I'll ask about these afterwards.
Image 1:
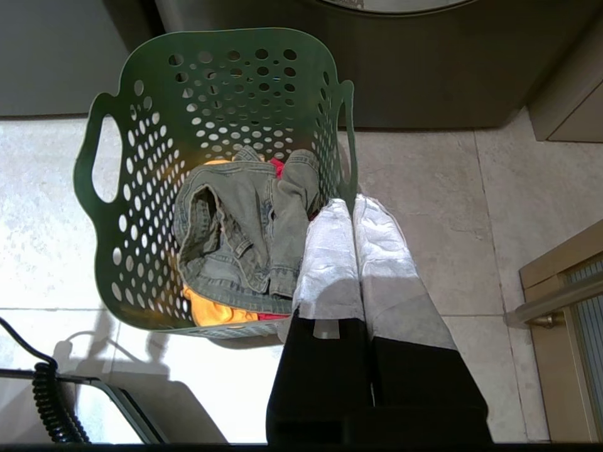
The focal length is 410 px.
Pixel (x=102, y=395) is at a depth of 425mm.
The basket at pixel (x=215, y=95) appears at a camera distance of 651mm.
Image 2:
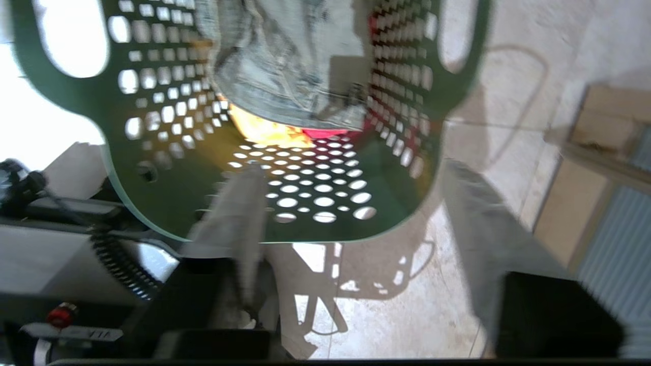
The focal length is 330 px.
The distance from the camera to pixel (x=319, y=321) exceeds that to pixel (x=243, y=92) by 257mm.
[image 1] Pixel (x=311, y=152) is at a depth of 718mm.
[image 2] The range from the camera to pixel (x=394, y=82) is 349mm.
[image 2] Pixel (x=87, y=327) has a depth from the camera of 394mm.
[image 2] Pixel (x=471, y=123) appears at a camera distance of 578mm.
